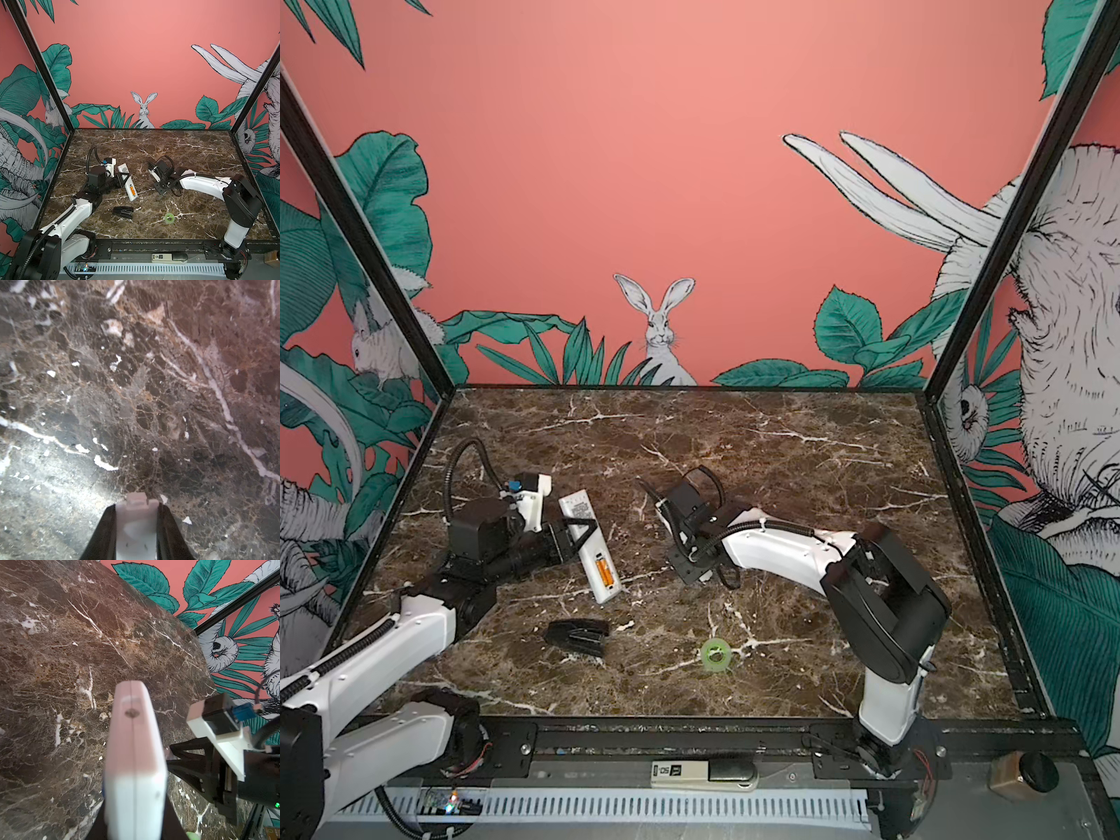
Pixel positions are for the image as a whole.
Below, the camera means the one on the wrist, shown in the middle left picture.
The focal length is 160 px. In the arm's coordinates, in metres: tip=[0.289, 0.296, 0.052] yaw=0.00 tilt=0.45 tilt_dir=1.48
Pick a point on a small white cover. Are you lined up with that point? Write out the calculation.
Small white cover: at (136, 522)
Going straight down, the gripper lands at: (132, 514)
Error right in the image ≈ 0.001 m
Error up in the image ≈ -0.001 m
Image right, in the arm's axes = (cos(yaw), sin(yaw)) = (cos(0.00), sin(0.00)) = (1.000, 0.000)
Image up, in the arm's axes = (-sin(yaw), cos(yaw)) = (0.000, 1.000)
Move = error right × image right + error up × image up = 0.001 × (1.000, 0.000) + (-0.001) × (0.000, 1.000) = (0.001, -0.001) m
Target = tip + move = (0.289, 0.296) + (0.001, -0.001) = (0.290, 0.295) m
Length of the move = √(0.001² + (-0.001)²) = 0.001 m
Lined up (within 0.02 m)? 0.001 < 0.02, so yes
